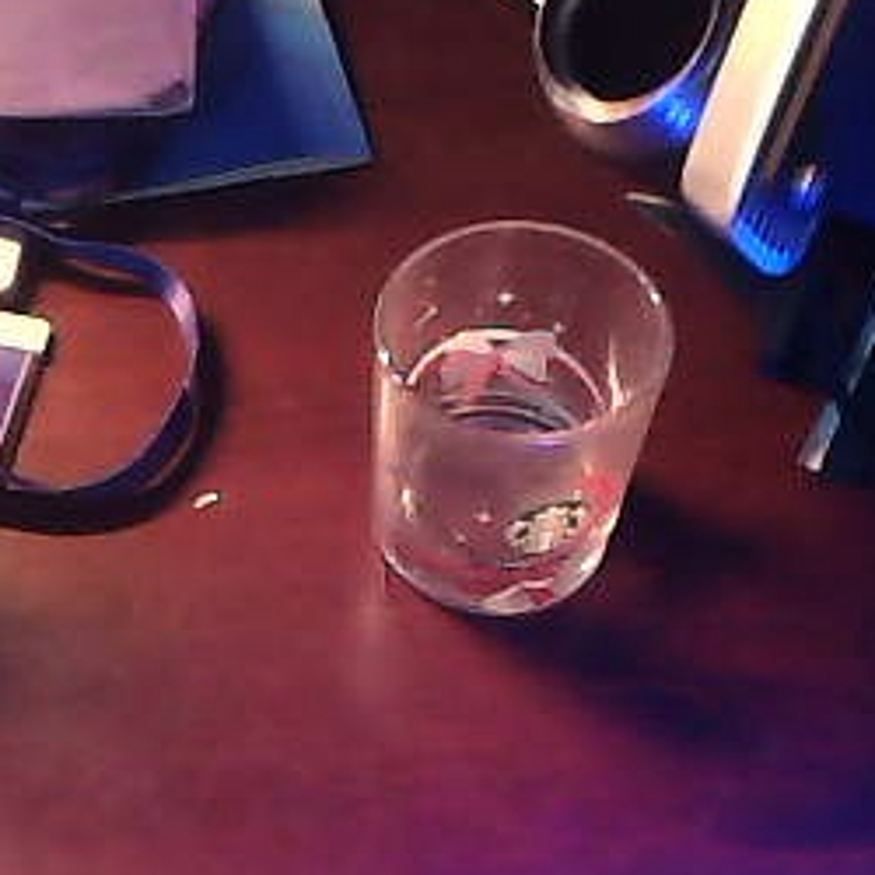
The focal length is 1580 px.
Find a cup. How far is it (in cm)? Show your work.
Position in the image: (523, 341)
Endpoints: (523, 222), (523, 610)
Span in pixels = 610 - 222 = 388 px
Physical span ≈ 11.3 cm
Depth = focal length * physical span / span in pixels = 1580 * 11.3 / 388 = 46.0 cm
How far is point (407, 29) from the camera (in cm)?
62.9
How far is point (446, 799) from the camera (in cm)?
44.5
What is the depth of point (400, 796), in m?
0.445
